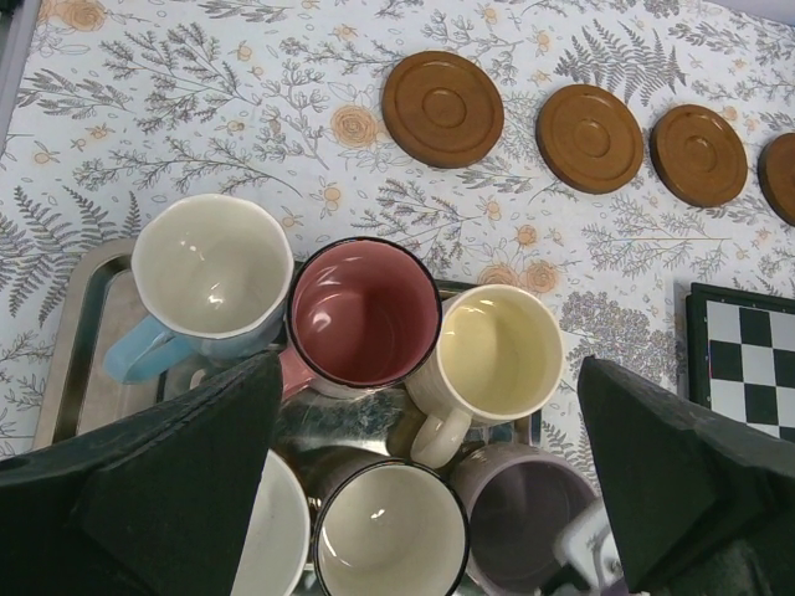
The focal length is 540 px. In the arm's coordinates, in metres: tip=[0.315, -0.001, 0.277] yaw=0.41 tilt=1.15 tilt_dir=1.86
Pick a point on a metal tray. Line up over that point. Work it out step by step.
Metal tray: at (374, 422)
Spot straight below the gripper: (339, 418)
Offset right in the image: about 0.027 m
Offset up in the image: about -0.002 m
Image right, in the arm's axes = (cos(yaw), sin(yaw)) = (cos(0.41), sin(0.41)) = (0.917, 0.399)
Image up, in the arm's axes = (-sin(yaw), cos(yaw)) = (-0.399, 0.917)
Move = offset right * image right + offset up * image up = 0.027 * (0.917, 0.399) + (-0.002) * (-0.399, 0.917) = (0.026, 0.009) m
Target = tip + move = (0.315, -0.001) + (0.026, 0.009) = (0.341, 0.008) m
Distance to move = sqrt(0.026^2 + 0.009^2) = 0.028 m
Lined up before the move (within 0.02 m)? 0.028 >= 0.02, so no
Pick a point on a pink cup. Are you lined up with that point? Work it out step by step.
Pink cup: at (363, 317)
Spot straight below the gripper: (339, 418)
Offset right in the image: about 0.014 m
Offset up in the image: about 0.077 m
Image right, in the arm's axes = (cos(yaw), sin(yaw)) = (cos(0.41), sin(0.41)) = (0.917, 0.399)
Image up, in the arm's axes = (-sin(yaw), cos(yaw)) = (-0.399, 0.917)
Move = offset right * image right + offset up * image up = 0.014 * (0.917, 0.399) + 0.077 * (-0.399, 0.917) = (-0.018, 0.076) m
Target = tip + move = (0.315, -0.001) + (-0.018, 0.076) = (0.297, 0.075) m
Distance to move = sqrt((-0.018)^2 + 0.076^2) = 0.078 m
Lined up (within 0.02 m)? 0.078 >= 0.02, so no
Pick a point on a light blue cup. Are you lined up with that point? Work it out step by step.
Light blue cup: at (213, 253)
Spot straight below the gripper: (339, 418)
Offset right in the image: about -0.092 m
Offset up in the image: about 0.101 m
Image right, in the arm's axes = (cos(yaw), sin(yaw)) = (cos(0.41), sin(0.41)) = (0.917, 0.399)
Image up, in the arm's axes = (-sin(yaw), cos(yaw)) = (-0.399, 0.917)
Move = offset right * image right + offset up * image up = -0.092 * (0.917, 0.399) + 0.101 * (-0.399, 0.917) = (-0.125, 0.056) m
Target = tip + move = (0.315, -0.001) + (-0.125, 0.056) = (0.190, 0.055) m
Distance to move = sqrt((-0.125)^2 + 0.056^2) = 0.137 m
Lined up (within 0.02 m)? 0.137 >= 0.02, so no
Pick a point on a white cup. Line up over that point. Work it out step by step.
White cup: at (487, 381)
Spot straight below the gripper: (339, 418)
Offset right in the image: about 0.113 m
Offset up in the image: about 0.030 m
Image right, in the arm's axes = (cos(yaw), sin(yaw)) = (cos(0.41), sin(0.41)) = (0.917, 0.399)
Image up, in the arm's axes = (-sin(yaw), cos(yaw)) = (-0.399, 0.917)
Move = offset right * image right + offset up * image up = 0.113 * (0.917, 0.399) + 0.030 * (-0.399, 0.917) = (0.092, 0.073) m
Target = tip + move = (0.315, -0.001) + (0.092, 0.073) = (0.407, 0.072) m
Distance to move = sqrt(0.092^2 + 0.073^2) = 0.117 m
Lined up before the move (within 0.02 m)? 0.117 >= 0.02, so no
